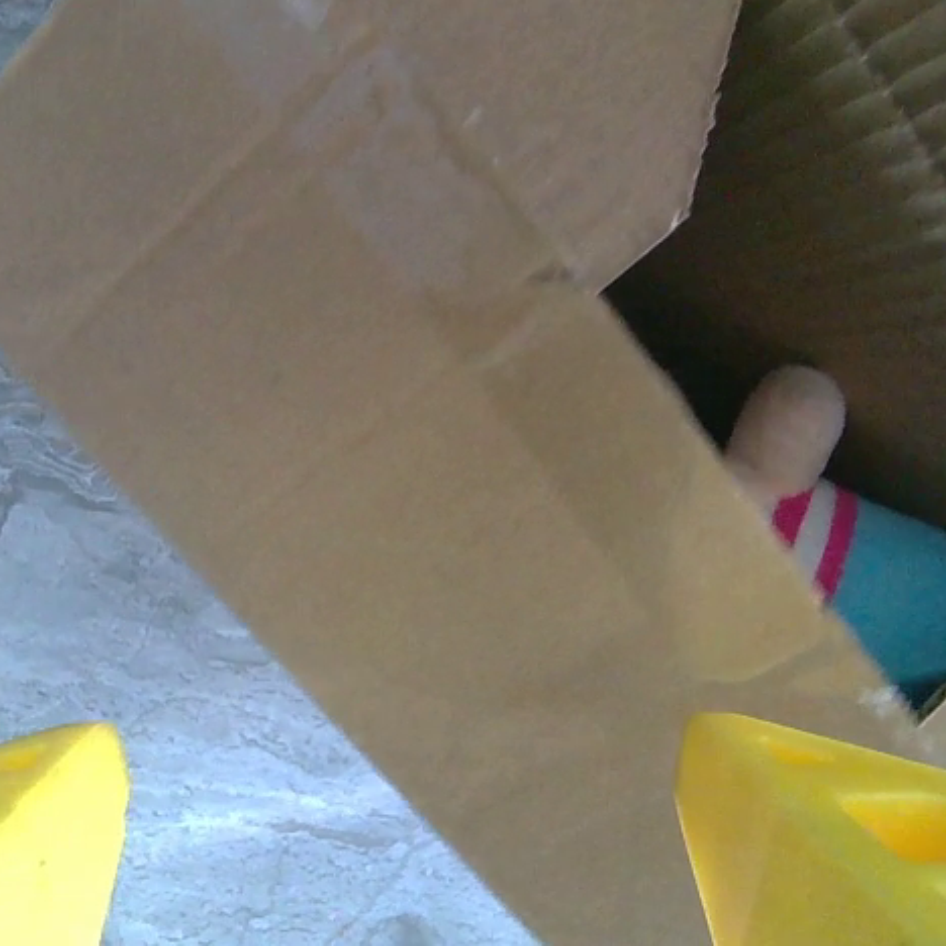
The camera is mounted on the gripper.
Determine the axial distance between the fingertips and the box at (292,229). 1.4 inches.
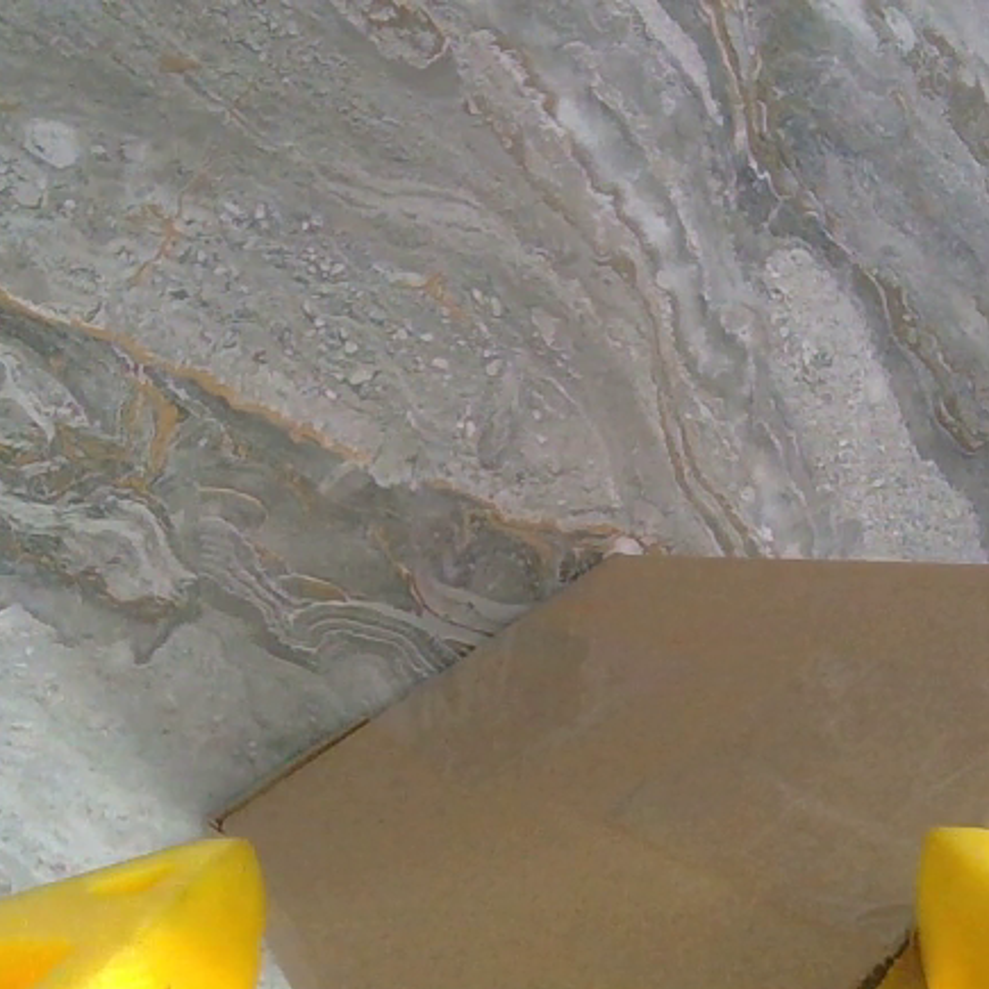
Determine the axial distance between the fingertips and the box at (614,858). 0.9 inches.
